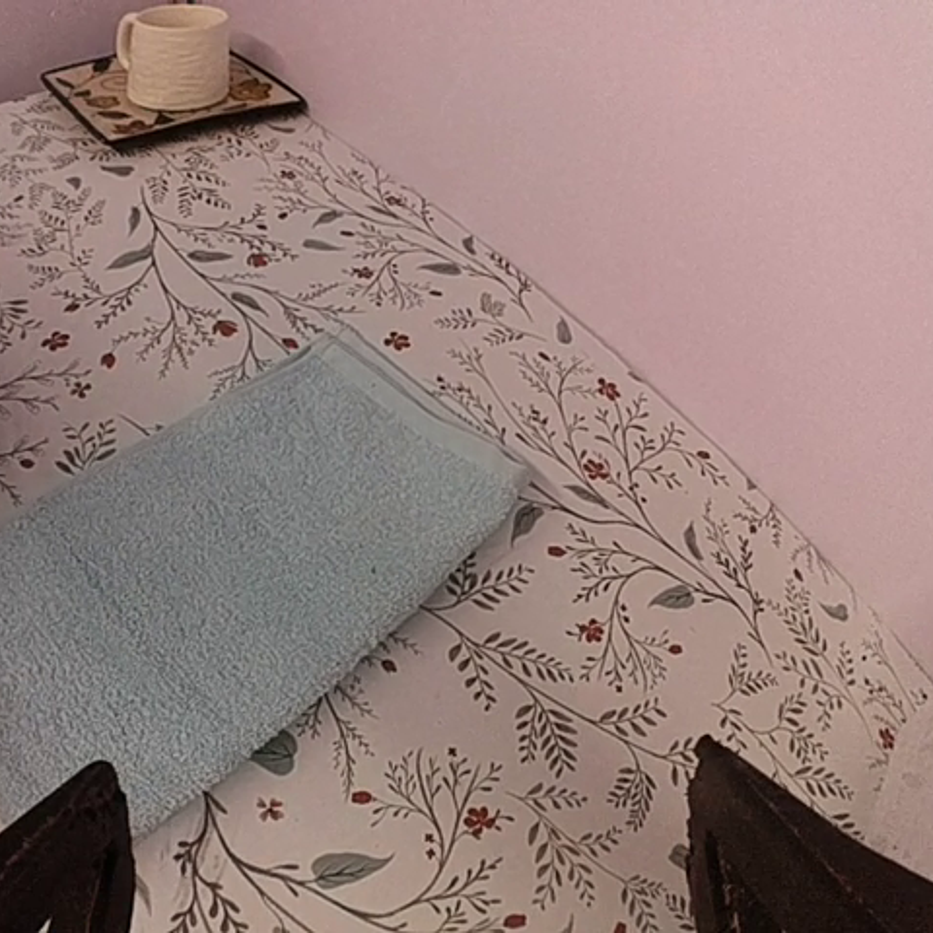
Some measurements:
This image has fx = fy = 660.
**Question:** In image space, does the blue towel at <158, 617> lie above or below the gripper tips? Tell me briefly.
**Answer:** In the image, the blue towel at <158, 617> is above the gripper tips.

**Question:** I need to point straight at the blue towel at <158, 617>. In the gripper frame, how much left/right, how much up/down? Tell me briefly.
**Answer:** It's 10.8 cm left and 9.2 cm down.

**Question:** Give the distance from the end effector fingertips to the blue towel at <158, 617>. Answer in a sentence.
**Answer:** Measured at the fingertips, my distance to the blue towel at <158, 617> is 21.2 cm.

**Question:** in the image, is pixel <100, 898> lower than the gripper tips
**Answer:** Yes.

